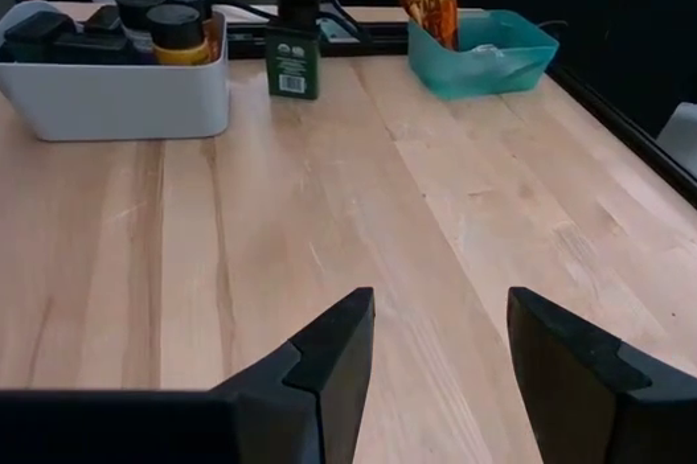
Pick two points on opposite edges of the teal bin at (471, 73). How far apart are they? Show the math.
Real span ≈ 20.4 cm
Edge pixels: (409, 62), (557, 43)
Span in pixels = √((557 - 409)² + (62 - 43)²) = 149 px
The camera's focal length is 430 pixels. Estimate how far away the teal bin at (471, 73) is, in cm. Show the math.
Distance = focal length · real span / span in pixels = 430 · 20.4 / 149 = 58.9 cm
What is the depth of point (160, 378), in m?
0.269
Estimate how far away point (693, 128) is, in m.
2.465
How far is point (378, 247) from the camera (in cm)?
37.1
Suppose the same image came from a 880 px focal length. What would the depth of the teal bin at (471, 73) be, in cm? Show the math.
Distance = focal length · real span / span in pixels = 880 · 20.4 / 149 = 120.5 cm
